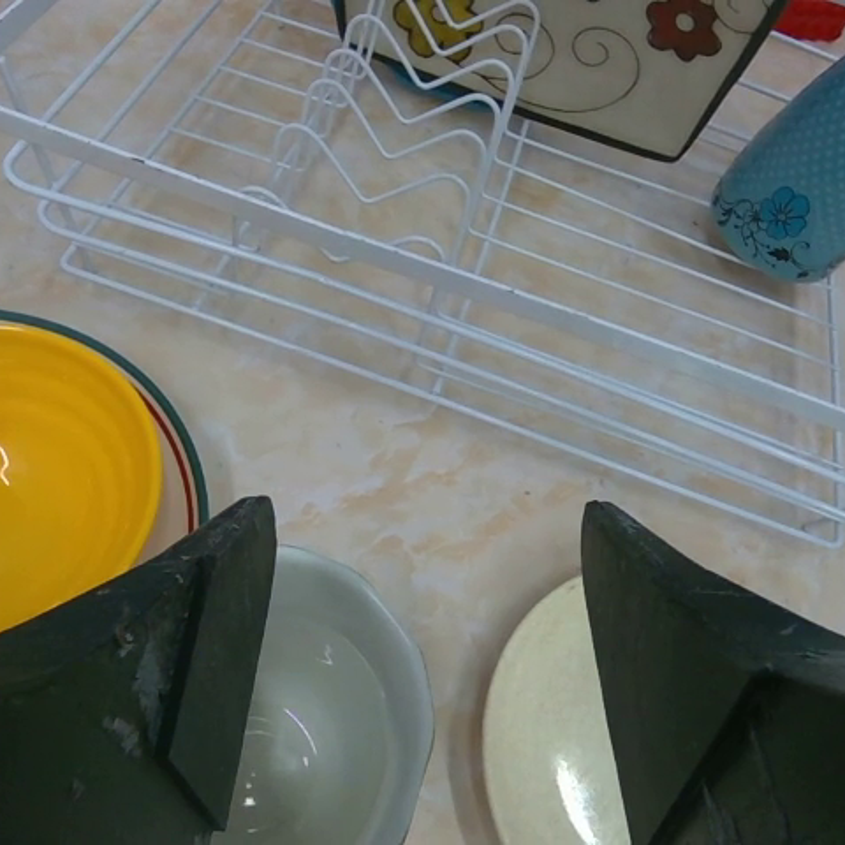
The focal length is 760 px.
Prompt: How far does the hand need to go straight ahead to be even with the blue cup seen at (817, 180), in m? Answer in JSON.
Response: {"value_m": 0.249}

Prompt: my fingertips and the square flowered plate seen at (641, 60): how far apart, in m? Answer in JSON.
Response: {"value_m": 0.333}

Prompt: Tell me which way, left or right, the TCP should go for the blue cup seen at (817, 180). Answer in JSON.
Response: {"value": "right"}

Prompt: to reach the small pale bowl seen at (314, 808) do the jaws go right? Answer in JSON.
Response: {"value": false}

